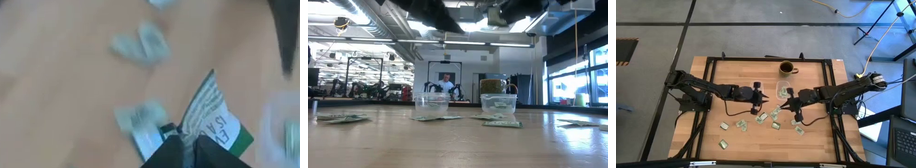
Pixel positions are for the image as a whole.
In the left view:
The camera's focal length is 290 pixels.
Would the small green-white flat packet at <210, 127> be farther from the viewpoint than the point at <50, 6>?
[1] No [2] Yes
1
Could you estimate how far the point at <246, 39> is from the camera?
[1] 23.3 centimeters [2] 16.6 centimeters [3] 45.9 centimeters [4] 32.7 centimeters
3
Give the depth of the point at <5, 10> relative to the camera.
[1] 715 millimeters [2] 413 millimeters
2
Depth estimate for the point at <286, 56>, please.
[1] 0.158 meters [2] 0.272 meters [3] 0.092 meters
1
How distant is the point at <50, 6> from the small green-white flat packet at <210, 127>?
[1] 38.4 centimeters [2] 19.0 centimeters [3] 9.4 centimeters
1
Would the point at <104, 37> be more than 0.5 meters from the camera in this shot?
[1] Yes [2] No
2
